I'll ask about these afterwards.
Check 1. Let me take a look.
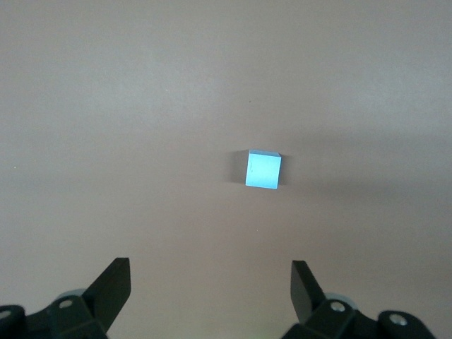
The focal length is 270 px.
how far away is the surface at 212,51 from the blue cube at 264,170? 24.9 cm.
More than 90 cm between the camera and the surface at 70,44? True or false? False.
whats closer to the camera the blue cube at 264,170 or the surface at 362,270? The blue cube at 264,170.
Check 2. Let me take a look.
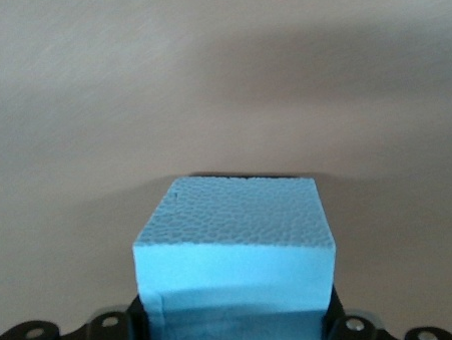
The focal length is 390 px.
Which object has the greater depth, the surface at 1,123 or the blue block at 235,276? The surface at 1,123.
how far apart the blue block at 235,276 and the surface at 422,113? 11.1 cm.
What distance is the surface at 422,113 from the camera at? 16.1 cm.
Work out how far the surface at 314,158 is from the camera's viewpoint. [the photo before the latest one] 55.4 cm.
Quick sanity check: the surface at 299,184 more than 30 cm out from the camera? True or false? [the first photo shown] True.
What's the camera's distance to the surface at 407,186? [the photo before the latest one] 55.3 cm.
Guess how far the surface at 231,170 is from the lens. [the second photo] 17.3 cm.
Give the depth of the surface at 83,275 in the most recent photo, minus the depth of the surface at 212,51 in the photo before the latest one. -33.6 cm.
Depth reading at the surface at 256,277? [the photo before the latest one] 61.1 cm.
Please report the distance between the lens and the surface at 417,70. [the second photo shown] 15.6 cm.
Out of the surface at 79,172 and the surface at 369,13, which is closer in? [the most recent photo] The surface at 369,13.
